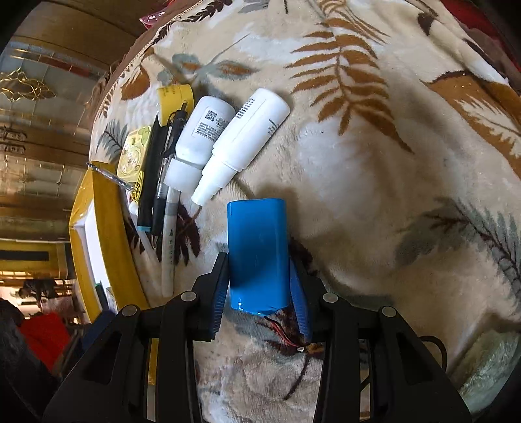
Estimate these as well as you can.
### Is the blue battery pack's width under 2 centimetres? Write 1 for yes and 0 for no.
0

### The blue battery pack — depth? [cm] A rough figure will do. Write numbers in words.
eleven centimetres

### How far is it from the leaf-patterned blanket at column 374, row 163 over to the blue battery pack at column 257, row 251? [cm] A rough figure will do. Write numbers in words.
nine centimetres

